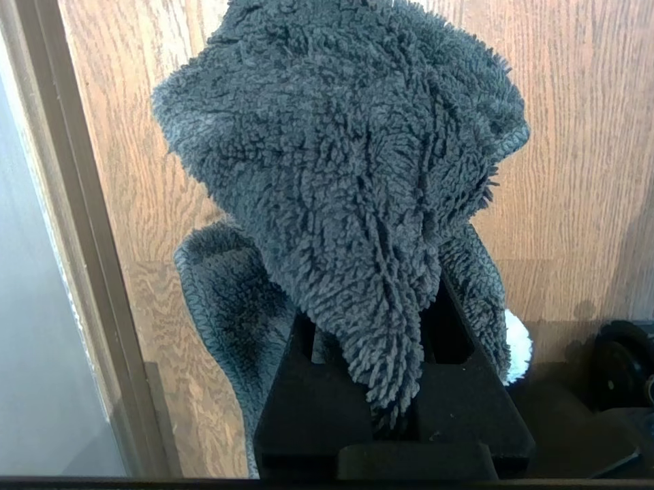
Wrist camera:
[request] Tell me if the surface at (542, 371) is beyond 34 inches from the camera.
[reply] No
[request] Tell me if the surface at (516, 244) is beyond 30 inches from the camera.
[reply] No
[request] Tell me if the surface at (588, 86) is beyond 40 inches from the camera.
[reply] No
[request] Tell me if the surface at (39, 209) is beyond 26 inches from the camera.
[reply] No
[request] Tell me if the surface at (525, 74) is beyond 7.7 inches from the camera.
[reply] Yes
